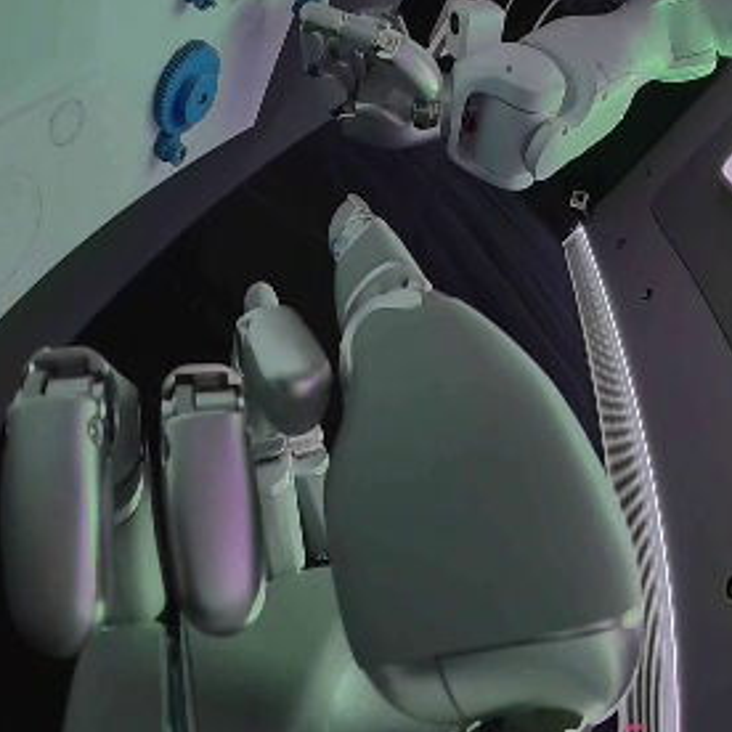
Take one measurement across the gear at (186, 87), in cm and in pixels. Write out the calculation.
Actual size ≈ 8.1 cm
Endpoints: (154, 154), (208, 45)
Apparent size = √((208 - 154)² + (154 - 45)²) = 122 px
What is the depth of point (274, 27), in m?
0.29
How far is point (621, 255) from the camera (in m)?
2.04
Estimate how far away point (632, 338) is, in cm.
169.2
